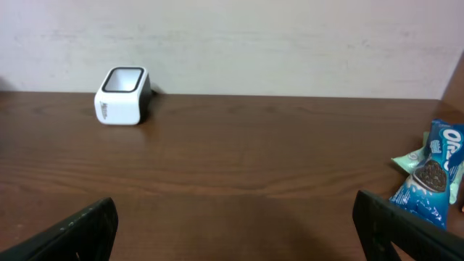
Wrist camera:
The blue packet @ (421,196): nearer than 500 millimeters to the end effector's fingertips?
Yes
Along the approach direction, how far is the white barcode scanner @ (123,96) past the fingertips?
36.3 centimeters
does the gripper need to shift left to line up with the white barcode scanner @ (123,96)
Yes
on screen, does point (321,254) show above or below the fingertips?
Below
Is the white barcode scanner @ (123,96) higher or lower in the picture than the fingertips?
Higher
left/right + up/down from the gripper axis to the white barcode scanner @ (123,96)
Left: 20.7 centimeters / down: 5.8 centimeters
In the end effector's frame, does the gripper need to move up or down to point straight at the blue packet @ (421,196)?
Down
